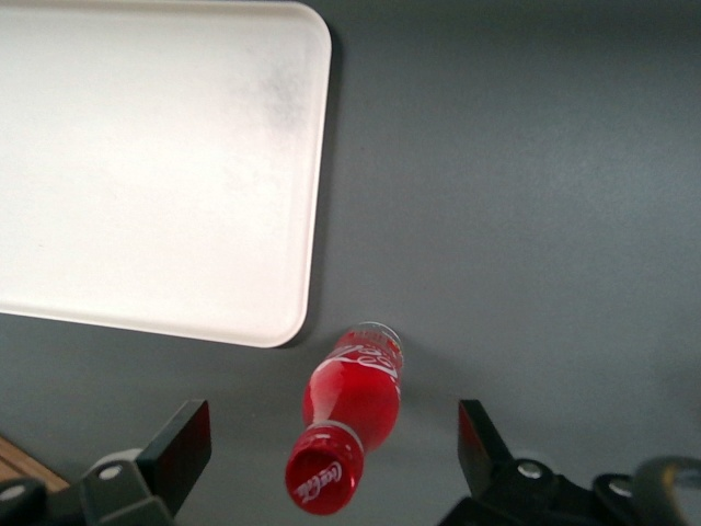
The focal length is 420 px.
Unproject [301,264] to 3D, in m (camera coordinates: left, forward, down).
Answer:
(0.043, 0.339, 0.001)

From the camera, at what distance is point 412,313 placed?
0.331m

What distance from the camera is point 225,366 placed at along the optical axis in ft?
1.146

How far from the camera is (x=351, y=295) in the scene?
0.336m

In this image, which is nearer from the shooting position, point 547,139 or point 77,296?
point 547,139

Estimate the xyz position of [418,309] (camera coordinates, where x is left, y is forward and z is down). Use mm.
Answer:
(-49, 330, 36)

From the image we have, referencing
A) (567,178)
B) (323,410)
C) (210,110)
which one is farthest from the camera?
(210,110)

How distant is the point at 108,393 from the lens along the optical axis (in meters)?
0.362

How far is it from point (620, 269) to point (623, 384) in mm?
87

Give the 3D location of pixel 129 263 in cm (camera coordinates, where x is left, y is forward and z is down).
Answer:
(19.1, 35.6, 0.0)

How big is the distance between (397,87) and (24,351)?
392 millimetres

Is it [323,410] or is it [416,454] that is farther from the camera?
[416,454]

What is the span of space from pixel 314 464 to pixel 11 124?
404 millimetres

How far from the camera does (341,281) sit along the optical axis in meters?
0.337

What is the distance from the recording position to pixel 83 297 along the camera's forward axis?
1.185 feet

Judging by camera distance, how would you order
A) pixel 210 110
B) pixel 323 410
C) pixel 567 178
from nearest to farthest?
pixel 323 410 < pixel 567 178 < pixel 210 110

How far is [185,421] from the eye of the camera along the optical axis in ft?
0.402

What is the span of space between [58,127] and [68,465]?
0.295 metres

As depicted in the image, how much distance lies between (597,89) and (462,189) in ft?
0.402

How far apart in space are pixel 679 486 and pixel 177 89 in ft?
1.628

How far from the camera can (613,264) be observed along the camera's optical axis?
313mm

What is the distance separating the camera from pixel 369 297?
334 mm

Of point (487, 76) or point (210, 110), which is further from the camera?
point (210, 110)
